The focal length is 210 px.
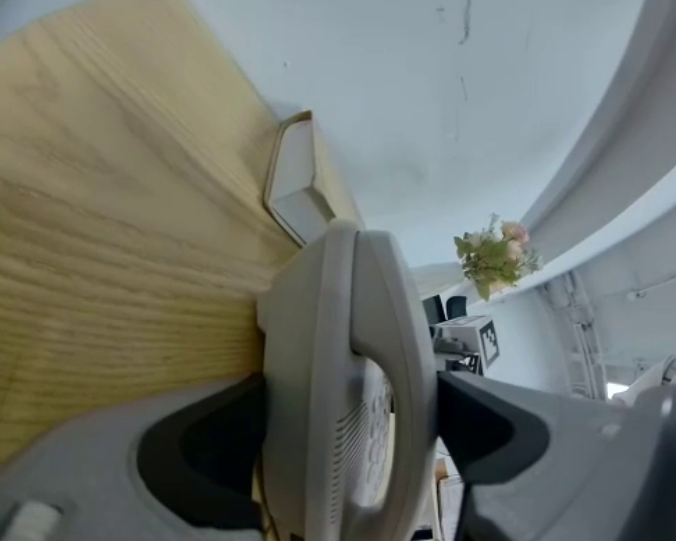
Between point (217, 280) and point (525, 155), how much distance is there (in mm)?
562

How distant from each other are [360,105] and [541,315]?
3.77 meters

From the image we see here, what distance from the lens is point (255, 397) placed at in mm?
71

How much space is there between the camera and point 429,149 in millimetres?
305

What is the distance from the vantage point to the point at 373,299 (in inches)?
2.78

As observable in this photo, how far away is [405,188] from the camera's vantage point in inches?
15.38

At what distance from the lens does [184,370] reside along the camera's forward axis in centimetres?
7.1

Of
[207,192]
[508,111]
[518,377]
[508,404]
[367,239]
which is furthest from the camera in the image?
[518,377]

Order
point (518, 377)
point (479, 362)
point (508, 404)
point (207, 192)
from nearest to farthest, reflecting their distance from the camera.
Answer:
1. point (508, 404)
2. point (207, 192)
3. point (479, 362)
4. point (518, 377)

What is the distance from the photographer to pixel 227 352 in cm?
9.5

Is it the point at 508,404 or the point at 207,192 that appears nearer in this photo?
the point at 508,404

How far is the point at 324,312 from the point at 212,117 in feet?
0.51

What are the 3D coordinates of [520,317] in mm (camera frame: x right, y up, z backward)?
(2691, -706, -2407)

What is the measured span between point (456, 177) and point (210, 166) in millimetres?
434

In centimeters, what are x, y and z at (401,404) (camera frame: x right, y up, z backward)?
(2.0, -4.4, -6.0)

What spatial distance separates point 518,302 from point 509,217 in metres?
2.90

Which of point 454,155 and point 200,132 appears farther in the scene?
point 454,155

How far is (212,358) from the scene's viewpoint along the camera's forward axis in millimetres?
86

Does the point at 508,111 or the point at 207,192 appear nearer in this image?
the point at 207,192

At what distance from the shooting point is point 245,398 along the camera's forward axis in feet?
0.21

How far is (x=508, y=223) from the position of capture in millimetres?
324

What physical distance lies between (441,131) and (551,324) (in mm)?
3753

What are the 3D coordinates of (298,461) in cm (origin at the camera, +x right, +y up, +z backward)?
(-1.6, -7.0, -6.2)
